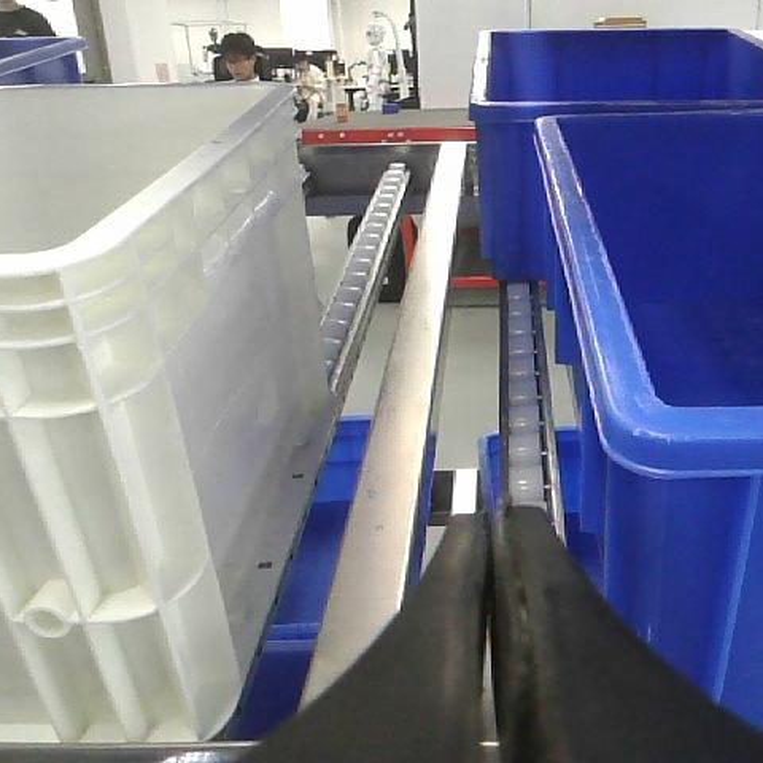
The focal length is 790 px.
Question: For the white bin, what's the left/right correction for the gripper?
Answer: Estimate: 11.1 cm to the left.

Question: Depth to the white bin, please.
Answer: Close to 26.6 cm.

